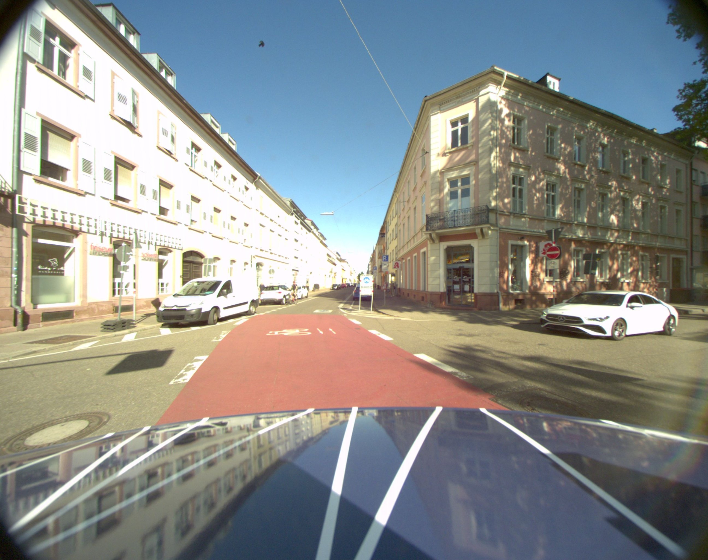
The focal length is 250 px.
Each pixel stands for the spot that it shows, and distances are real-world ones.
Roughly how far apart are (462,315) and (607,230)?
13.0 metres

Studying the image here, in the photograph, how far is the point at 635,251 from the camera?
17458 millimetres

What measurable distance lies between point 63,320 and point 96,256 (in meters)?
2.67

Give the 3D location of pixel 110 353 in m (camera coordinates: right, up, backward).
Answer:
(-6.07, -1.76, -6.16)

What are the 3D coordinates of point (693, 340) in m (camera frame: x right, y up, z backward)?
(10.54, -1.80, -7.74)

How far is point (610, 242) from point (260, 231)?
28.5 metres

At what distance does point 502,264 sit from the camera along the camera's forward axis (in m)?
12.9

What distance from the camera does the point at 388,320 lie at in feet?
39.1

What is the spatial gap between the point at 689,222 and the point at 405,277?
23.3 metres

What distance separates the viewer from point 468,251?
16938mm

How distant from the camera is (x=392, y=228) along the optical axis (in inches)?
1364

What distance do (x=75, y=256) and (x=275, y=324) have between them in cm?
798

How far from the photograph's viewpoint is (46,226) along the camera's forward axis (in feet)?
28.0

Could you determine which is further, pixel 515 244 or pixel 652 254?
pixel 652 254

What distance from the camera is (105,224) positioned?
10451mm

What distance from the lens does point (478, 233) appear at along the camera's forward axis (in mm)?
12270

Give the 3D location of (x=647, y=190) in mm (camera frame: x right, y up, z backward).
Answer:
(21190, 6664, -18012)

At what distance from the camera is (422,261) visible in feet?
55.9

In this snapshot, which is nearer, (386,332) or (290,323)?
(386,332)

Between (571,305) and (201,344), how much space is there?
39.2 ft

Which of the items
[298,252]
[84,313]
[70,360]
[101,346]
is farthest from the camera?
[298,252]

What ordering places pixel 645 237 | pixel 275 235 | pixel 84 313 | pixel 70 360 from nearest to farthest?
pixel 70 360 → pixel 84 313 → pixel 645 237 → pixel 275 235

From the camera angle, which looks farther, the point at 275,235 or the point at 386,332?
the point at 275,235
